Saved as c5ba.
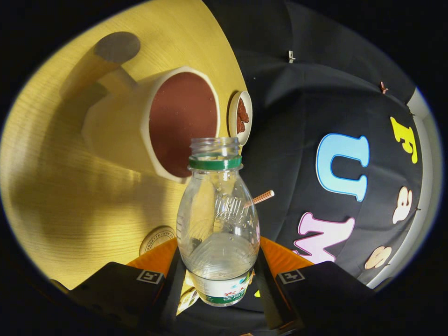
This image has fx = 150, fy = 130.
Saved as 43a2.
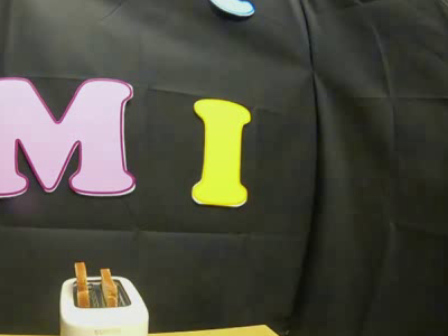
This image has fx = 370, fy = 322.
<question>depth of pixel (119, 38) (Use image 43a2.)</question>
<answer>80.1 cm</answer>
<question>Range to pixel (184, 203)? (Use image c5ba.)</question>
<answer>9.2 cm</answer>
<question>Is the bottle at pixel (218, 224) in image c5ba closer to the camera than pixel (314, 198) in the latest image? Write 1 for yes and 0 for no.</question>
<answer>1</answer>
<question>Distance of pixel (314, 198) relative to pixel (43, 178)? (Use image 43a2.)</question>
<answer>70.5 cm</answer>
